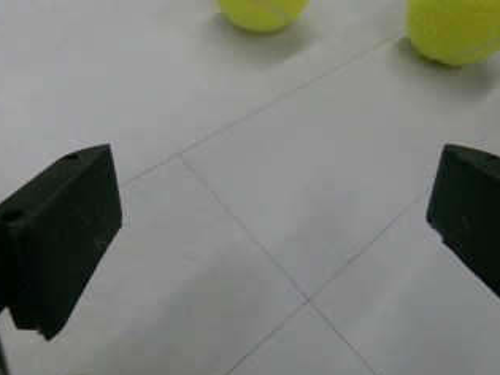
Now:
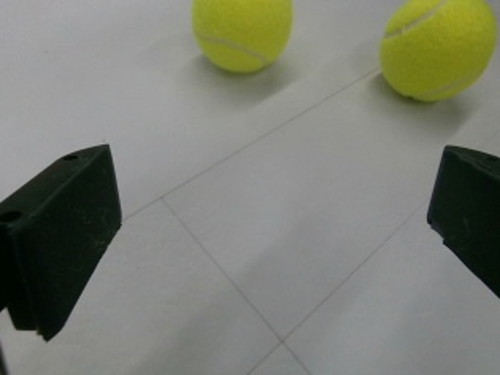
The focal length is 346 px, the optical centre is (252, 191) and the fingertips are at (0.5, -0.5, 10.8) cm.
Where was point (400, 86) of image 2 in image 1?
[427, 48]
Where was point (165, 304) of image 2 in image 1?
[186, 260]
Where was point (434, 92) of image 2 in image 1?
[463, 54]
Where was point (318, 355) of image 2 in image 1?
[346, 314]
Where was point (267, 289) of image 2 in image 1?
[291, 248]
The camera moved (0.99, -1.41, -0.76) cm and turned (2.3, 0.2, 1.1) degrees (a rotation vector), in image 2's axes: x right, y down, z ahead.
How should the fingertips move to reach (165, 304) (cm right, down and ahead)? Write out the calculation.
Match in image 1: (186, 260)
Lens distortion: small
Without the rotation = (186, 260) rotated by (-2.3, -0.2, -1.1) degrees = (186, 276)
Parallax in y = 276 - 304 = -28 px
Pixels from centre = 276 - 191 = 85 px
Depth = (focal length · move down - pixels from centre · move ahead) / parallax = (346 · (-1.41) - 85 · (-0.76)) / (-28) = (-487.86 - (-64.6)) / (-28) = -423.26 / (-28) = 15.1 cm
Right of the camera = (x - centre x) · depth / focal length = (165 - 252) · 15.1 / 346 = -3.8 cm
Down from the camera = (y - centre y) · depth / focal length = (304 - 191) · 15.1 / 346 = 4.9 cm
Offset = (right, down, depth) - fingertips = (-3.8, 4.9, 15.1) - (0.5, -0.5, 10.8) = (-4.3, 5.4, 4.3) cm
Is that point where the fingertips would close? no
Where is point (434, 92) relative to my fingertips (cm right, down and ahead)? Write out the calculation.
Match in image 1: (463, 54)
Lens distortion: small
Without the rotation = (463, 54) rotated by (-2.3, -0.2, -1.1) degrees = (456, 66)
Parallax in y = 66 - 92 = -26 px
Pixels from centre = 66 - 191 = -125 px
Depth = (focal length · move down - pixels from centre · move ahead) / parallax = (346 · (-1.41) - (-125) · (-0.76)) / (-26) = (-487.86 - 95) / (-26) = -582.86 / (-26) = 22.4 cm
Right of the camera = (x - centre x) · depth / focal length = (434 - 252) · 22.4 / 346 = 11.8 cm
Down from the camera = (y - centre y) · depth / focal length = (92 - 191) · 22.4 / 346 = -6.4 cm
Offset = (right, down, depth) - fingertips = (11.8, -6.4, 22.4) - (0.5, -0.5, 10.8) = (11.3, -5.9, 11.6) cm
Is that point where the fingertips would close? no
